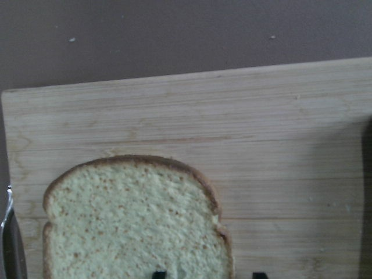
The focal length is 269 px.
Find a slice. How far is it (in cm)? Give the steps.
Location: (134, 221)
Edges: (47, 216), (219, 216)
Span in the image = 219 − 47 = 172 px
Physical span ≈ 10.1 cm
Distance from the camera = focal length × physical span / span in the image = 269 × 10.1 / 172 = 15.8 cm
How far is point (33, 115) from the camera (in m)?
0.178
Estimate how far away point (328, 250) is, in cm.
15.7
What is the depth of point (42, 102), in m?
0.176
